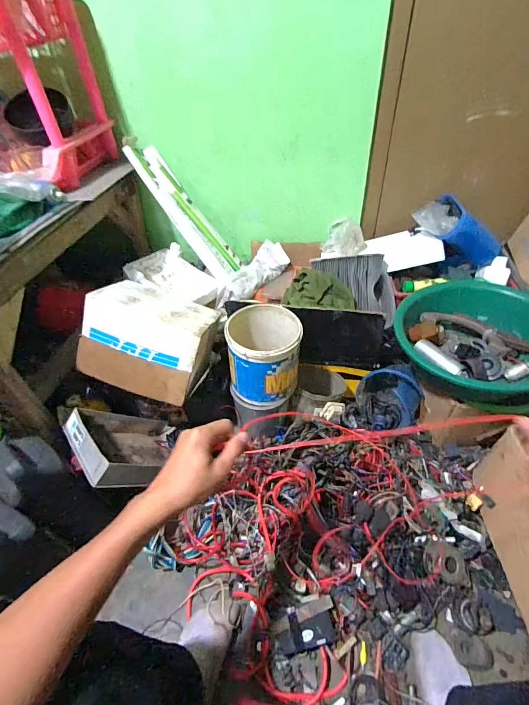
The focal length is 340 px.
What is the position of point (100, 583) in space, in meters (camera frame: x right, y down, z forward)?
(-0.147, 0.207, 0.307)

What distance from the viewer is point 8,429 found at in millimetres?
710

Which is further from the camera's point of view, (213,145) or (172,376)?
(213,145)

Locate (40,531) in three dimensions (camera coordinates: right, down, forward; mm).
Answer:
(-421, 337, 644)

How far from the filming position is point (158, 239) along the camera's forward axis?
1.160 metres

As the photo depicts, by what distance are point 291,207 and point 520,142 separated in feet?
2.073

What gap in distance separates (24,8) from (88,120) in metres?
0.263

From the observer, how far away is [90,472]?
68.5 cm

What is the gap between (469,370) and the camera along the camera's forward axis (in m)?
0.791

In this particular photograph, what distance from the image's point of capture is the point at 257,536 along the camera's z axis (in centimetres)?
73.8

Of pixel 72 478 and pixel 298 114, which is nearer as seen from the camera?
pixel 72 478

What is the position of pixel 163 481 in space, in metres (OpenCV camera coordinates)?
(-0.109, 0.140, 0.372)

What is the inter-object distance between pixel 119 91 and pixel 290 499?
111.2 centimetres

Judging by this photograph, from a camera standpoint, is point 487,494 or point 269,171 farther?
point 269,171

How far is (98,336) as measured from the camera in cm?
76.9

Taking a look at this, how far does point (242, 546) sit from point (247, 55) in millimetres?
1155

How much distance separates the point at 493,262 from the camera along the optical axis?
96.0 centimetres

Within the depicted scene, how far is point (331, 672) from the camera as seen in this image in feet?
2.044

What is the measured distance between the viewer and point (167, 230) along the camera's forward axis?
3.781 ft

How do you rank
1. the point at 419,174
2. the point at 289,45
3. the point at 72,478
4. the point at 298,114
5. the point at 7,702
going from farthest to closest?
the point at 419,174
the point at 298,114
the point at 289,45
the point at 72,478
the point at 7,702

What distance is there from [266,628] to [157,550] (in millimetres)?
268

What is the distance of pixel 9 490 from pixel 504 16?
1.428 meters

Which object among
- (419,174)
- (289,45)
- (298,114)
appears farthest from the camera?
(419,174)
